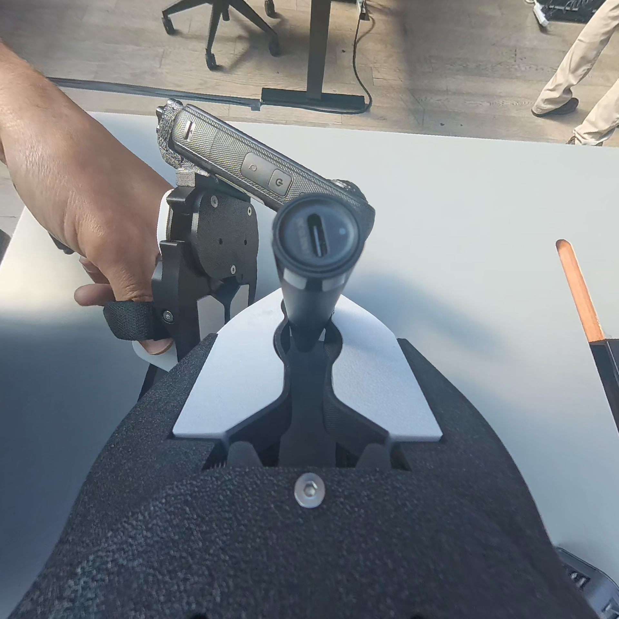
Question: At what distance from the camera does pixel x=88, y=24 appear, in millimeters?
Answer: 1496mm

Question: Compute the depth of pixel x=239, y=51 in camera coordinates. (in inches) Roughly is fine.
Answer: 60in

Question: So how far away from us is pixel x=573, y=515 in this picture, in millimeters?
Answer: 215mm

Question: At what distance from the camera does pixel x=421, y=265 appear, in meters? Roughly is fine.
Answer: 0.28m

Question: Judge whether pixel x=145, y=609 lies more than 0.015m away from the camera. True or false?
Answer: True

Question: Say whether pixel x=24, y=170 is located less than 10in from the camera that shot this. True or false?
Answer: True

